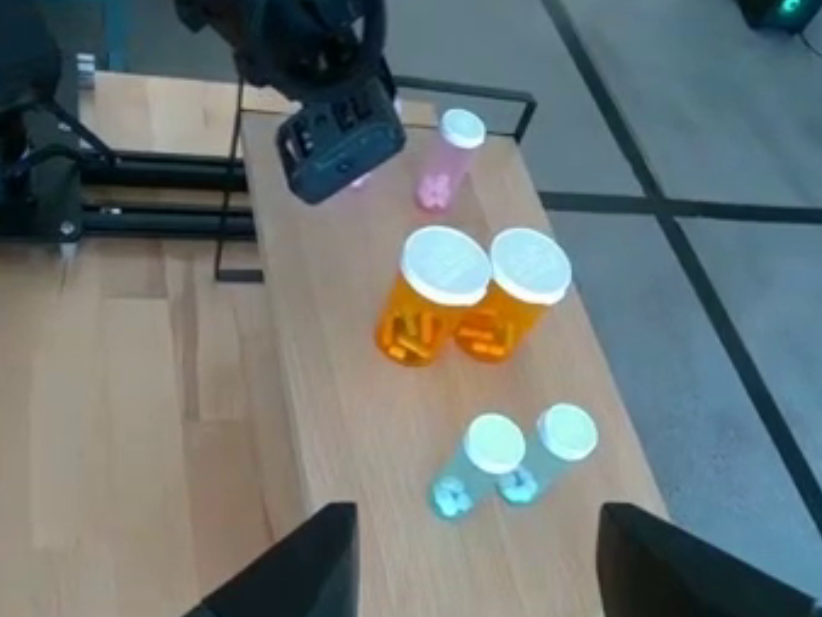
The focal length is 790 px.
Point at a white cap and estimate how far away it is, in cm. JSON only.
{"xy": [448, 270], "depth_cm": 39.1}
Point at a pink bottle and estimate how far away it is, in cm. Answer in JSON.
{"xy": [453, 149], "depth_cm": 46.5}
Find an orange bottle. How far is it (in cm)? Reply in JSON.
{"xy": [528, 258], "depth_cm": 41.3}
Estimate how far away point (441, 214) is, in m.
0.509
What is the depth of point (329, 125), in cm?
34.3
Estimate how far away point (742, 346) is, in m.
2.044
